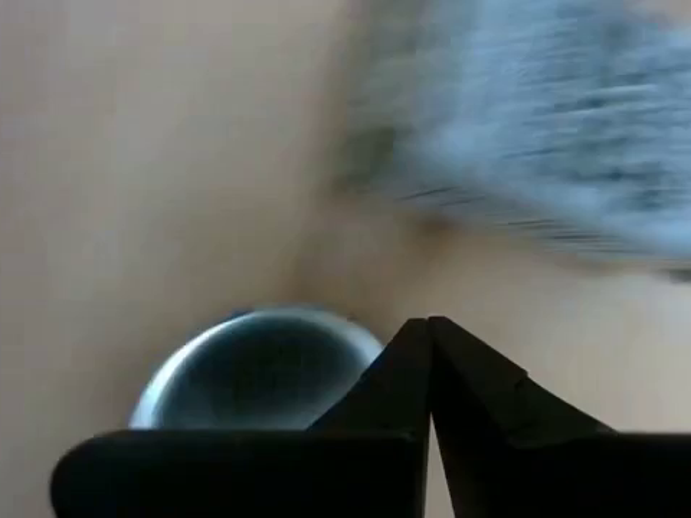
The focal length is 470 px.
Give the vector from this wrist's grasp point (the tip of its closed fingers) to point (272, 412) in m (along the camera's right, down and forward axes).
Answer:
(-0.034, 0.016, 0.001)

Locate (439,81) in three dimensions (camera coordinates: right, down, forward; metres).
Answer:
(0.026, -0.050, 0.129)

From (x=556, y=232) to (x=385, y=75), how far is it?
0.229 ft

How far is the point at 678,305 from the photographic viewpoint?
153mm

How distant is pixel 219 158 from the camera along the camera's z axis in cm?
11.7

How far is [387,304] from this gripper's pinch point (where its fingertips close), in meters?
0.02

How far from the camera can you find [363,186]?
0.413ft

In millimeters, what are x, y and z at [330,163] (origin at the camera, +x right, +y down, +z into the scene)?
(-4, -25, 124)

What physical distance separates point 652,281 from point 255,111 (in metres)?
0.14

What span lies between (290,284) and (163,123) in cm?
4.9

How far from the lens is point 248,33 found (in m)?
0.12

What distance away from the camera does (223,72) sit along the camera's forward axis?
117mm

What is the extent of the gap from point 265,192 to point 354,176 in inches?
0.94

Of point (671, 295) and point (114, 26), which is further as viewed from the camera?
point (671, 295)

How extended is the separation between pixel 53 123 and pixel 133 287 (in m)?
0.04

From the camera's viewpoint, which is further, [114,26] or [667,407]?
[667,407]

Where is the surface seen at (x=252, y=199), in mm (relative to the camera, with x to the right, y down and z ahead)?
(-23, -15, 119)

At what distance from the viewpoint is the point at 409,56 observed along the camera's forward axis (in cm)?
12.8

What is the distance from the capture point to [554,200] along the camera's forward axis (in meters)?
0.14

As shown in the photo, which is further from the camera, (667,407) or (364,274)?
(667,407)

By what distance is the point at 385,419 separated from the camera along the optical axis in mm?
61

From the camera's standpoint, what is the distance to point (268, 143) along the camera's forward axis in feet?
0.39

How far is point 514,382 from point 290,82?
9.1cm

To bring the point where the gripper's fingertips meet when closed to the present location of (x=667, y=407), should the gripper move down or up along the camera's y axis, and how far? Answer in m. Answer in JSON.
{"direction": "down", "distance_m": 0.032}

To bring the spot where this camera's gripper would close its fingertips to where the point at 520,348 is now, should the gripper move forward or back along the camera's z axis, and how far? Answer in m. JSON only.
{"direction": "forward", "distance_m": 0.030}
